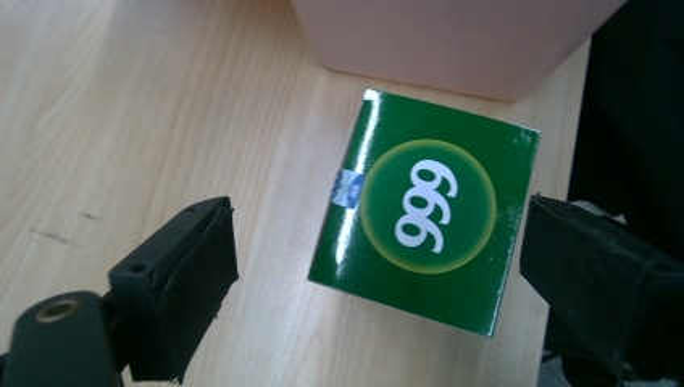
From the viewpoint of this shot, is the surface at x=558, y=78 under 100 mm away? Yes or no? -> no
